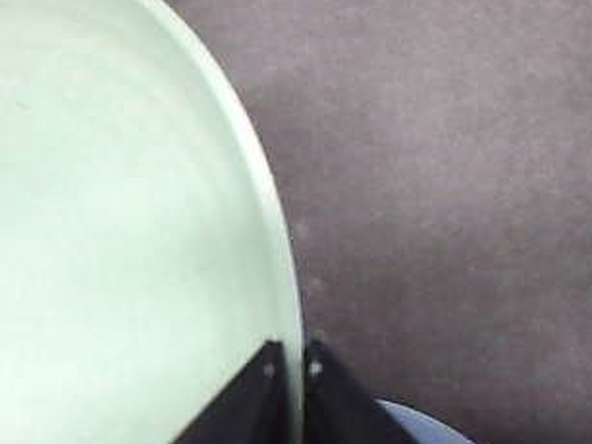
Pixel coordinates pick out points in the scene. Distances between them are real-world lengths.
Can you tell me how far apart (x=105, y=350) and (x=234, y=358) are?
0.030 m

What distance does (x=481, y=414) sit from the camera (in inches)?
12.85

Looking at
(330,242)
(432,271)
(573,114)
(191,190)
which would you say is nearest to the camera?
(191,190)

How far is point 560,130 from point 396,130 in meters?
0.071

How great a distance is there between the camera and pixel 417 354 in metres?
0.346

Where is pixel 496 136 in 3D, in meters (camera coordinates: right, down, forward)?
(0.078, -0.033, 0.339)

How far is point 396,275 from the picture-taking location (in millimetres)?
357

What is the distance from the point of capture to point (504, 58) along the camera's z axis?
1.119 ft

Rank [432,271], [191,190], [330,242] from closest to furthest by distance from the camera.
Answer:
[191,190]
[432,271]
[330,242]

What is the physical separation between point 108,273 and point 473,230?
0.198m

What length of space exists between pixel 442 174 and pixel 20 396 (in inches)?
8.48

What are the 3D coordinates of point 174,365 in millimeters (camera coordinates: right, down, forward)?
(-23, 27, 163)

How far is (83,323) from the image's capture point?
6.80 inches

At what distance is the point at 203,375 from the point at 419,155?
0.217 meters

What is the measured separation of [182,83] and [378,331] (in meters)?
0.219

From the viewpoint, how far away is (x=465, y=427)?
1.079ft

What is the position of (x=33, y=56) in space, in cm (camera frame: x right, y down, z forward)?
(-5.3, -3.3, 17.5)

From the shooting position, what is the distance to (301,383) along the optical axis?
117 mm

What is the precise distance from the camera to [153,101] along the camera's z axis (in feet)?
0.539

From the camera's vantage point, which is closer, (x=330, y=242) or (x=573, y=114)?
(x=573, y=114)

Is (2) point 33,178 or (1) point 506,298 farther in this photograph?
(1) point 506,298

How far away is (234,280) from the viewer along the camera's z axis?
0.513 ft
